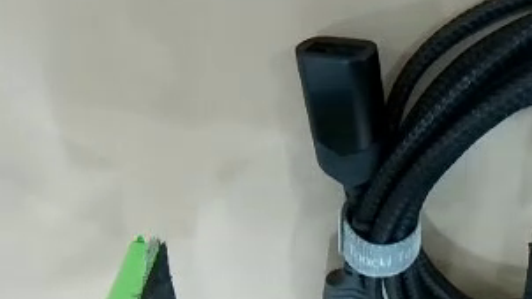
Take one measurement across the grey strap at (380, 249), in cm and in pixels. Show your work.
True size ≈ 1.8 cm
Edge pixels: (341, 247), (418, 252)
Size in the image = √((418 - 341)² + (252 - 247)²) = 77 px
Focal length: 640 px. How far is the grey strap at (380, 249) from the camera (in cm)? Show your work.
Distance = focal length · true size / size in the image = 640 · 1.8 / 77 = 15.0 cm
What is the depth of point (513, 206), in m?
0.165
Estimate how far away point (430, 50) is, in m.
0.139
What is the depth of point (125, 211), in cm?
15.6
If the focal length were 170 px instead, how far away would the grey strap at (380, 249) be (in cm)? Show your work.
Distance = focal length · true size / size in the image = 170 · 1.8 / 77 = 4.0 cm
